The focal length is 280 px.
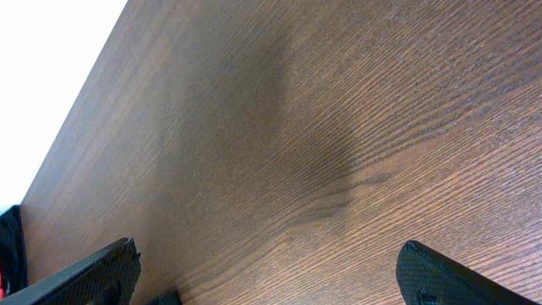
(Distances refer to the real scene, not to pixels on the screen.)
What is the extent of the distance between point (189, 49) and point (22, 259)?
67.4cm

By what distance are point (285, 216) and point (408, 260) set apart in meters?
0.16

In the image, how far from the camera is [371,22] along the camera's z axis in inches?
8.27

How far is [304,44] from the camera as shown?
0.795 feet

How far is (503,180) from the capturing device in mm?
164

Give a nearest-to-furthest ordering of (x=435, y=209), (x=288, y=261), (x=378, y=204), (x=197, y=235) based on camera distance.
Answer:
(x=435, y=209), (x=378, y=204), (x=288, y=261), (x=197, y=235)

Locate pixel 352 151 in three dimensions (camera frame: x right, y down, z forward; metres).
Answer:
(0.063, -0.001, 0.215)

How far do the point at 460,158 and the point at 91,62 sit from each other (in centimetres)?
54.4

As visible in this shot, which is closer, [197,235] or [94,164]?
[197,235]

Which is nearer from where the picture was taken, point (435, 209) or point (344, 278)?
point (435, 209)

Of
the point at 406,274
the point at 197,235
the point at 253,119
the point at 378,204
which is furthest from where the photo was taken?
the point at 197,235

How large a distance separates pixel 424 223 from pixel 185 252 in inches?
9.91

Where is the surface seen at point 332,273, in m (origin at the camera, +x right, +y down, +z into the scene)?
(0.049, 0.096, 0.220)

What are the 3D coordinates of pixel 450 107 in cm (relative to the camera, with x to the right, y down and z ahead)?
(11.6, -2.9, 17.9)

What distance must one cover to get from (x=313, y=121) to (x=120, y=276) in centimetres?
18.4

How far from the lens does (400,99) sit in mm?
197

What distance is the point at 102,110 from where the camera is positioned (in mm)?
448

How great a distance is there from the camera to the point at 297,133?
24.3 centimetres

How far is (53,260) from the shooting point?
54.3 centimetres

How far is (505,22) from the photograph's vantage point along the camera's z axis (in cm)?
16.5

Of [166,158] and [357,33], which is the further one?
[166,158]

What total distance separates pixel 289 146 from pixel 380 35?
0.11 meters

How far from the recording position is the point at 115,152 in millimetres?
419
